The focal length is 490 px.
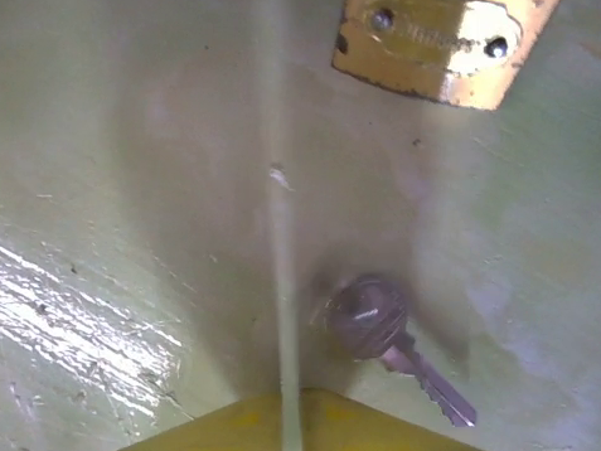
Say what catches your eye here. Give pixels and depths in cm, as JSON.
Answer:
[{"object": "key", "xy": [394, 344], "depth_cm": 9.4}]

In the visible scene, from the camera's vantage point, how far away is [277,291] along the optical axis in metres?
0.093

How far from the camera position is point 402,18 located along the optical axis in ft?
0.241

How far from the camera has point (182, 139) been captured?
0.301ft

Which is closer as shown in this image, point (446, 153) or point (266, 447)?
point (266, 447)

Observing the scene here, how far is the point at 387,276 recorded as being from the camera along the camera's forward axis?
9.3 centimetres

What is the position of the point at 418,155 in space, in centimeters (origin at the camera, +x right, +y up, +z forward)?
(2.2, 1.3, 9.2)

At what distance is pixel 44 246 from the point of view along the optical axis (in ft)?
0.305

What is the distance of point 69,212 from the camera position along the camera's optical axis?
3.65 inches

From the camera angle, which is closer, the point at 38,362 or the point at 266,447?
the point at 266,447

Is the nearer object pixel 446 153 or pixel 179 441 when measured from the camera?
pixel 179 441

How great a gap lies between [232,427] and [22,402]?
0.161 feet

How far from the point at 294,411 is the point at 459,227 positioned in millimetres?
46

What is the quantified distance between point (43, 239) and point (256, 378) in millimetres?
49

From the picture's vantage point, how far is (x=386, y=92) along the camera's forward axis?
0.091 m

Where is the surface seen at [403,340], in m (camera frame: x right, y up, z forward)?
(0.019, -0.022, 0.094)

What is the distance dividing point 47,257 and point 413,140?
0.074 meters

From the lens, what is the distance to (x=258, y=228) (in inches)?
3.65
